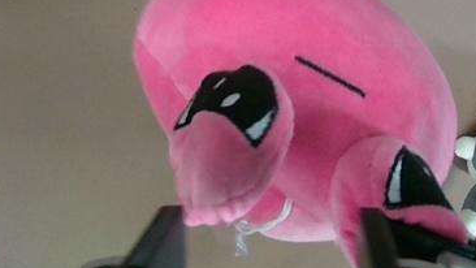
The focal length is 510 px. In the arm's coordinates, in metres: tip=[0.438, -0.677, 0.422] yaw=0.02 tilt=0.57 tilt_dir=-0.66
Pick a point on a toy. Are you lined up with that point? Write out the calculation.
Toy: at (298, 69)
Where the gripper would land: (238, 196)
Gap right in the picture ~ 0.051 m
Gap up in the picture ~ 0.018 m
Picture right, in the arm's axes = (cos(yaw), sin(yaw)) = (cos(0.02), sin(0.02)) = (1.000, 0.020)
Picture up, in the arm's axes = (-sin(yaw), cos(yaw)) = (-0.020, 1.000)
Move = gap right * picture right + gap up * picture up = 0.051 * (1.000, 0.020) + 0.018 * (-0.020, 1.000) = (0.051, 0.019) m
Goal = tip + move = (0.438, -0.677) + (0.051, 0.019) = (0.489, -0.658) m
Distance to move = sqrt(0.051**2 + 0.019**2) = 0.054 m
Lined up (within 0.02 m)? 0.054 >= 0.02, so no
